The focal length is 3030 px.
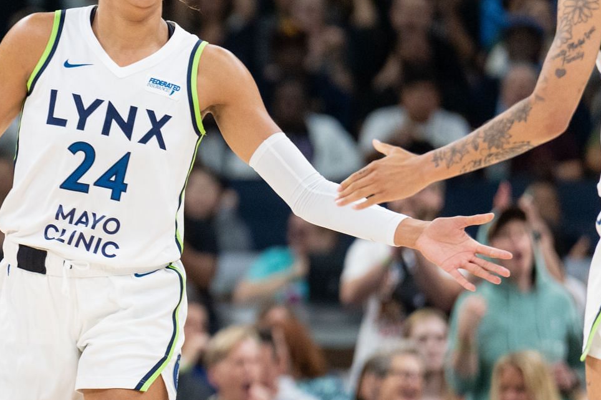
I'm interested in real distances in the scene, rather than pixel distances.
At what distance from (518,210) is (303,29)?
596cm

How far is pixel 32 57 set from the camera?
8.12 meters

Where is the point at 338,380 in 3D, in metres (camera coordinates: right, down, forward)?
(0.19, 0.92, 15.44)

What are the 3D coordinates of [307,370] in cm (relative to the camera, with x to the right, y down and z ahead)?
(3, 86, 1532)

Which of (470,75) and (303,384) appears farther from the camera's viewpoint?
(470,75)

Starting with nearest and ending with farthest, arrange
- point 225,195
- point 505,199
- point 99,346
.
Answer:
1. point 99,346
2. point 505,199
3. point 225,195

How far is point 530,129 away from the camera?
7.86m

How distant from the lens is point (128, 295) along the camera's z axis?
785 cm

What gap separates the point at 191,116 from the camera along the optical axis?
26.6 feet

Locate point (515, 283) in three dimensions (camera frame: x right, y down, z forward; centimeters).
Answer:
(102, 40, 1431)

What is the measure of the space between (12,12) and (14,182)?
10838mm

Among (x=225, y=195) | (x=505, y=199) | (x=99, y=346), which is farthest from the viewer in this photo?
(x=225, y=195)

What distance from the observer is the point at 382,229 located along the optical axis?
806 cm

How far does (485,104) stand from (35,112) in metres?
10.9

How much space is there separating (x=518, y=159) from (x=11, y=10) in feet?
10.8

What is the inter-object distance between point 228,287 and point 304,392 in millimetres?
2642

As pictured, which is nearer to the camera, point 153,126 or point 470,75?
point 153,126

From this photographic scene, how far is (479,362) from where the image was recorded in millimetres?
14098

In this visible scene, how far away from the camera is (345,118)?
1929 centimetres

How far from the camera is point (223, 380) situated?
13710 millimetres

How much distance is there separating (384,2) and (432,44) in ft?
3.51

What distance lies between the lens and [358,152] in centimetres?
1853

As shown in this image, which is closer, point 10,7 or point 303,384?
point 303,384
